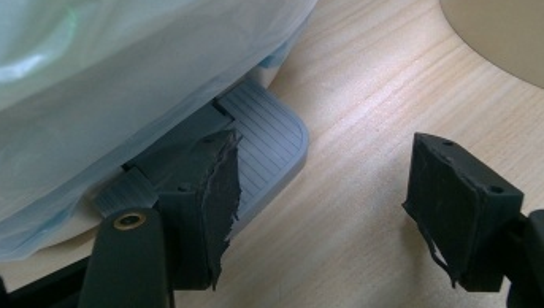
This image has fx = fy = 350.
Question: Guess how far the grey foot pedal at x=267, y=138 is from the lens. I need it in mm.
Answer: 121

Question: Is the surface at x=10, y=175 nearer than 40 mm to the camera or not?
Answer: No

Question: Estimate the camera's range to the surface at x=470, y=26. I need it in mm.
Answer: 140

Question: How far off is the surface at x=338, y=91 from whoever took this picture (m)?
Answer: 0.141

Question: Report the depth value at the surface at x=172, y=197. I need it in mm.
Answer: 68

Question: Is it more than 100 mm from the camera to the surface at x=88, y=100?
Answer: No

